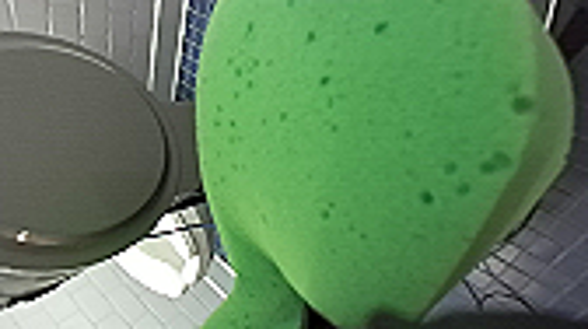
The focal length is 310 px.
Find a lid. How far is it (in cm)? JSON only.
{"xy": [85, 145], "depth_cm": 16.7}
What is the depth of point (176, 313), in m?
1.286
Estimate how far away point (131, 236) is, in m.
0.174
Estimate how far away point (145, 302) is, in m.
1.287
